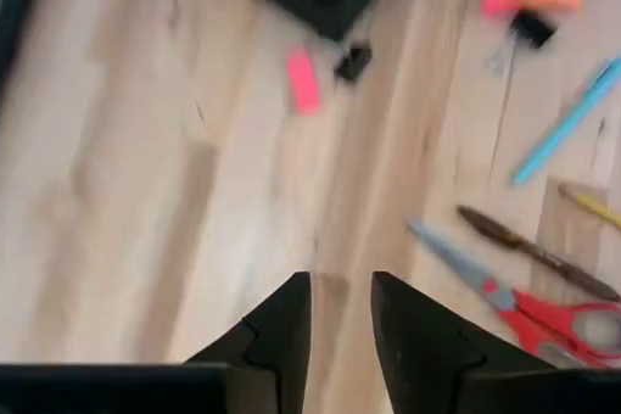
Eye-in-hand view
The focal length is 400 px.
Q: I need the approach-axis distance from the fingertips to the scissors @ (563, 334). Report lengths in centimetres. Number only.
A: 14.5
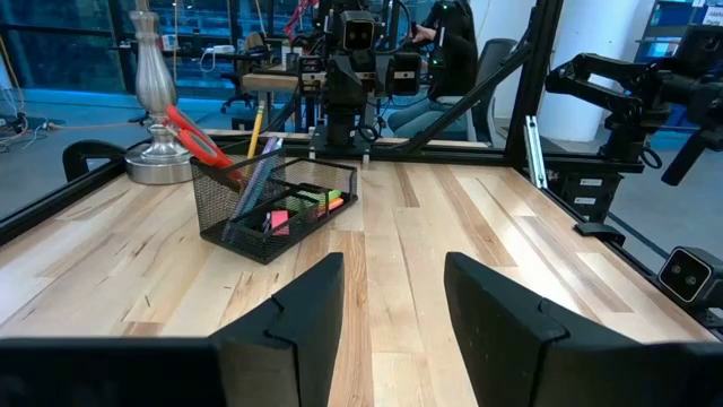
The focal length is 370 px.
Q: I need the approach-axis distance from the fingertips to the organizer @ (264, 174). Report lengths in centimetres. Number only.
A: 33.2
